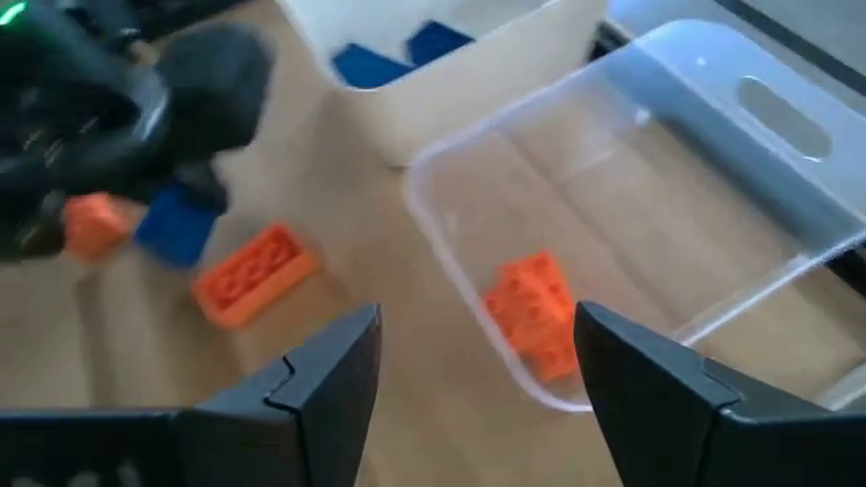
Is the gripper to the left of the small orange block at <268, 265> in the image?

No

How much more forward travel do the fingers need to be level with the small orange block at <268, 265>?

14.9 centimetres

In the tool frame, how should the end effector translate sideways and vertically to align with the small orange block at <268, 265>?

11.7 centimetres to the left / 5.0 centimetres down

